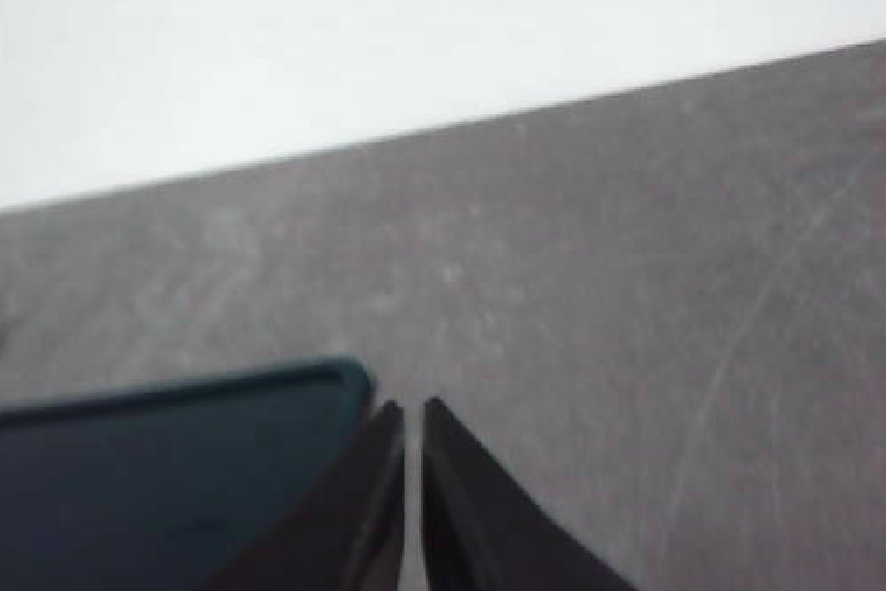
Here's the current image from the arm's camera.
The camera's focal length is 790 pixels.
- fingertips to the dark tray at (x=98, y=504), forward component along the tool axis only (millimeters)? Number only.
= 190
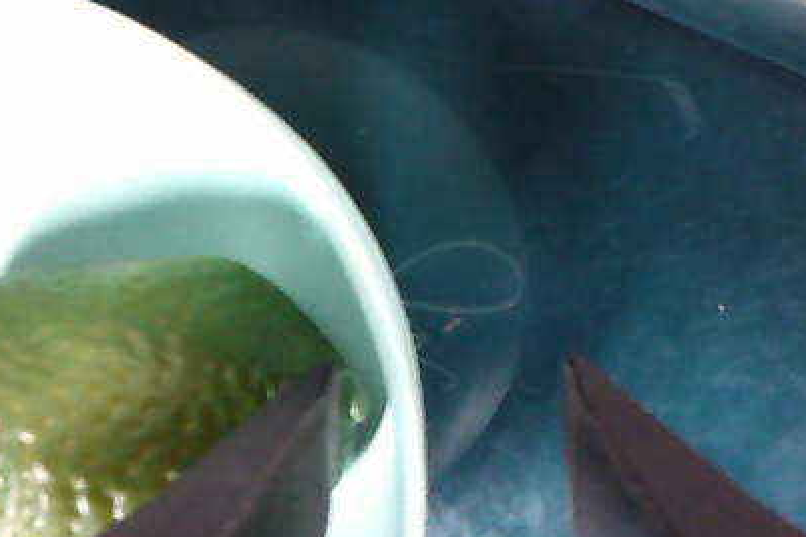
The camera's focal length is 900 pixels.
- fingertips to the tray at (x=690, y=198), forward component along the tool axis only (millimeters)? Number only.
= 34
